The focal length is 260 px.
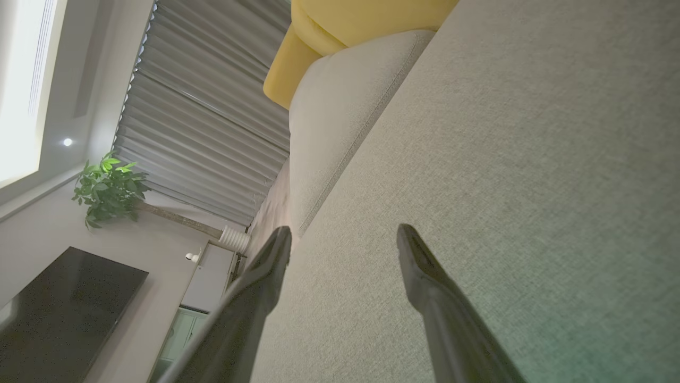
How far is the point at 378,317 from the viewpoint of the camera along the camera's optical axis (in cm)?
19.5

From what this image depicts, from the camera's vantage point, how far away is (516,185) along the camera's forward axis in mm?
147

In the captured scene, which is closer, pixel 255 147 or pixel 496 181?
pixel 496 181

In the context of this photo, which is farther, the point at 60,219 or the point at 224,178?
the point at 224,178

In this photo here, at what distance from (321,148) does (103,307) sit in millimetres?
2618

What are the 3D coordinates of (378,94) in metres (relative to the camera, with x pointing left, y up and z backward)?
(-0.078, 0.243, -0.538)

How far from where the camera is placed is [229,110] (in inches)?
133.63

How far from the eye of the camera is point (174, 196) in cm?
381.5

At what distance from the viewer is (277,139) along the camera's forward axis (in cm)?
365.7

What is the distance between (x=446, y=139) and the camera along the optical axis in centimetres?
21.2

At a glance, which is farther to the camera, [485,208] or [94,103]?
[94,103]

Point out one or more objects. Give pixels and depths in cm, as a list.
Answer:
- dark screen (58,314): 189.7 cm
- plant (107,189): 274.5 cm

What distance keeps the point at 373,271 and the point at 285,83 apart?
2768 millimetres

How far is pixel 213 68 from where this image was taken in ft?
10.296

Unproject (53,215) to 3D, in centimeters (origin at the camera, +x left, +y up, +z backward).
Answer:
(294.9, -2.6, -256.4)

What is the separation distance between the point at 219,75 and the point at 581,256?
3859mm

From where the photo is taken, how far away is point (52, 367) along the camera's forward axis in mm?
1642

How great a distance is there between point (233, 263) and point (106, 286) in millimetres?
1128
